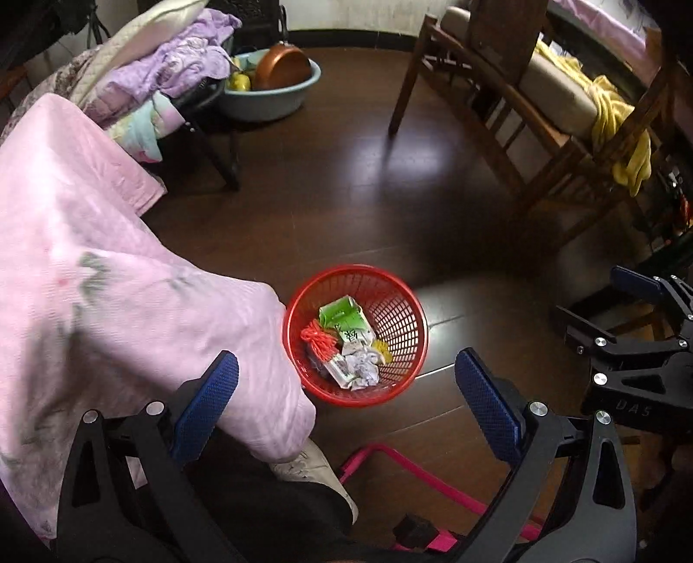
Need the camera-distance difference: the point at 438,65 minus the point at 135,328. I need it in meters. Along the optical axis, the point at 438,65 is offset behind the point at 135,328 by 0.441 m.
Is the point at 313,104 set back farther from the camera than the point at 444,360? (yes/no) yes
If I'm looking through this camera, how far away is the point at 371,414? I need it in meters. In camera coordinates, the point at 371,414 has a depth of 0.483 m.
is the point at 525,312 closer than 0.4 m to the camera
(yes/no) no
